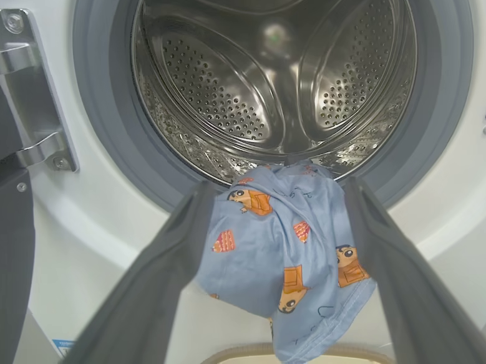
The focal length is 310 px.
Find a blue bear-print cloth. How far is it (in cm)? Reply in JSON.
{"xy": [282, 269], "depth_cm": 29.5}
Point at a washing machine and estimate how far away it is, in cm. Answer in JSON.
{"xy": [474, 6], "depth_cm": 24.3}
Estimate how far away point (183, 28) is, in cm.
58.5
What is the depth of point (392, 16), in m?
0.58
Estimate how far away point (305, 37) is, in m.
0.60
